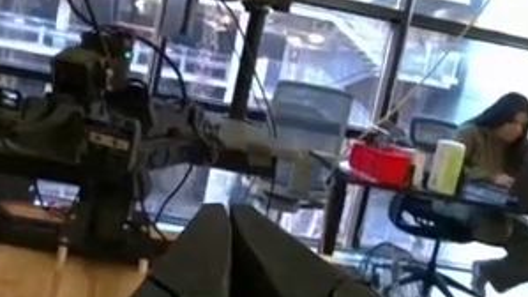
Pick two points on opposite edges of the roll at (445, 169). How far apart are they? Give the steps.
Actual size ≈ 22.0 cm
Opposite edges: (439, 191), (453, 142)
Apparent size = √((453 - 439)² + (191 - 142)²) = 51 px
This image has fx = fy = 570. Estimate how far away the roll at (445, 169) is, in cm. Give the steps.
Depth = focal length · actual size / apparent size = 570 · 22.0 / 51 = 245.9 cm
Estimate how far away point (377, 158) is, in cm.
248.1
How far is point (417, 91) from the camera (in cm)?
376.8
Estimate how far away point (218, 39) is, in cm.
351.3
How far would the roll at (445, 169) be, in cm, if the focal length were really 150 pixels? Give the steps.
Depth = focal length · actual size / apparent size = 150 · 22.0 / 51 = 64.7 cm
